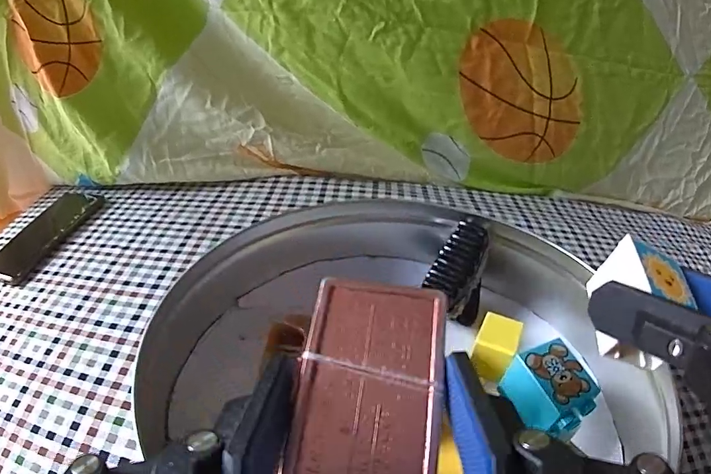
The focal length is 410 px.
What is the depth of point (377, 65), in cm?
36.5
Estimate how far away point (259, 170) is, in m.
0.444
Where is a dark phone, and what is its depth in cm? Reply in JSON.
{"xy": [61, 212], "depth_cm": 35.6}
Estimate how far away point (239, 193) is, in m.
0.427
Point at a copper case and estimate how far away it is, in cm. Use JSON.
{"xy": [363, 439], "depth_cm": 10.3}
